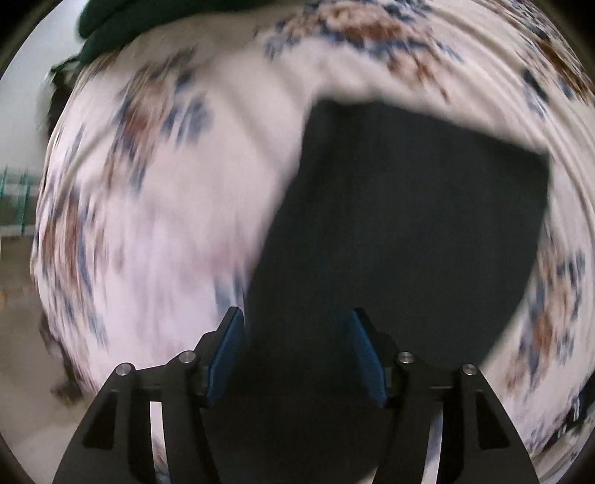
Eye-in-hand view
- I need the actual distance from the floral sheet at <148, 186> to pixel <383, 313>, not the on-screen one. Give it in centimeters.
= 19.8
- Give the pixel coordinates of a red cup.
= Not in frame.
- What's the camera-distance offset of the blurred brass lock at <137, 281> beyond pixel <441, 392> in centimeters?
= Can't see any blurred brass lock.
